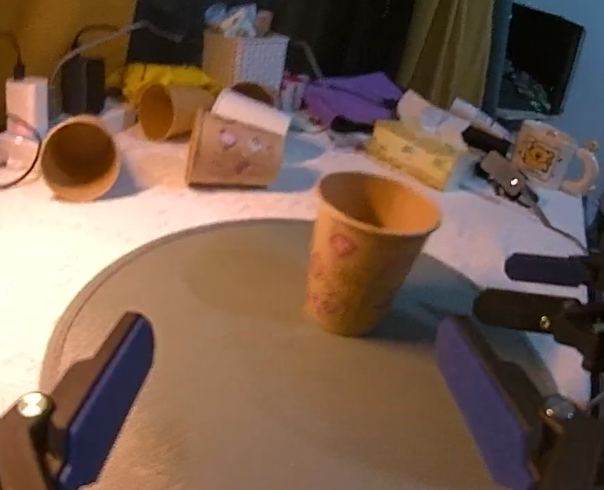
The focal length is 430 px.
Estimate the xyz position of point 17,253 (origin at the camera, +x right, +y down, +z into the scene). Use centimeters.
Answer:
(-20.4, 1.0, 25.6)

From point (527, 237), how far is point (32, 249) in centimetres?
47.7

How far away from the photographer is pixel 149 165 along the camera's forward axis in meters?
0.41

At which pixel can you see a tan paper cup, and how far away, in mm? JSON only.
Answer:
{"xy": [364, 254], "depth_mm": 216}

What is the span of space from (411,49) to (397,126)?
76.7 centimetres

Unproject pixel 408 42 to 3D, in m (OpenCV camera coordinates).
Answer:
(0.316, -0.588, 1.112)

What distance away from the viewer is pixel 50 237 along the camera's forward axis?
28.1 cm

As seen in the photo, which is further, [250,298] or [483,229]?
[483,229]

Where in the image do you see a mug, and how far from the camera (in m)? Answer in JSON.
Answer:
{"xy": [551, 158], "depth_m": 0.543}

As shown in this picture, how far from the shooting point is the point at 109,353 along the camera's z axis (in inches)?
3.60

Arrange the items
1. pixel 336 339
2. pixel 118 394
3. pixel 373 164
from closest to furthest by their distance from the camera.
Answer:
1. pixel 118 394
2. pixel 336 339
3. pixel 373 164

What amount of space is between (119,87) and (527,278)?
507mm

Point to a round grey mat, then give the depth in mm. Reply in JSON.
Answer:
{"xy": [268, 488], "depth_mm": 166}

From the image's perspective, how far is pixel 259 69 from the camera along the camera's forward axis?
0.57 metres

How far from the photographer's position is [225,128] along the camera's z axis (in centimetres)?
36.6

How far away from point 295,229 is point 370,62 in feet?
3.33

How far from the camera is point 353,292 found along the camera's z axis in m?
0.23

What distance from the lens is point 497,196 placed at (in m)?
0.51

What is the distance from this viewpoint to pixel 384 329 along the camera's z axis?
27.1cm

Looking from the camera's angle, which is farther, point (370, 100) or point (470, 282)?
point (370, 100)
